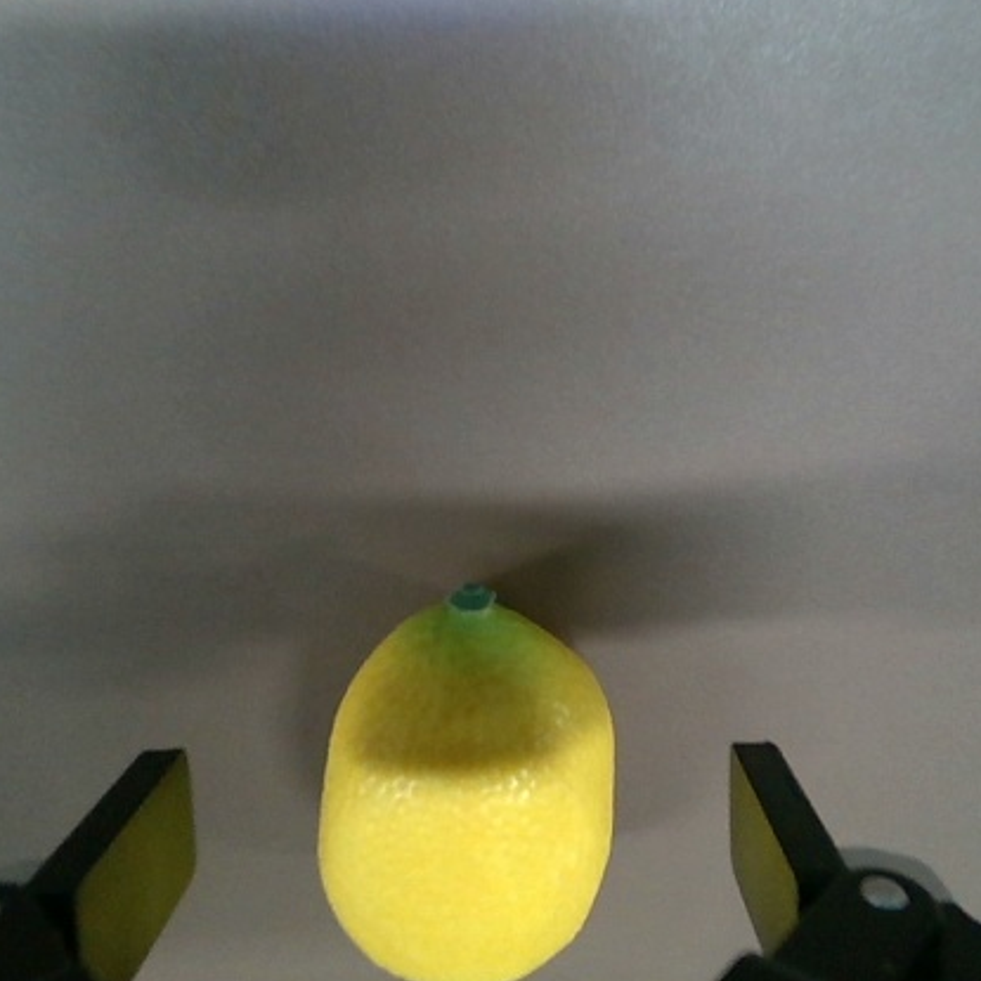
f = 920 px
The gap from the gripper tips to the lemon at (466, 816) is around 0.010 m.
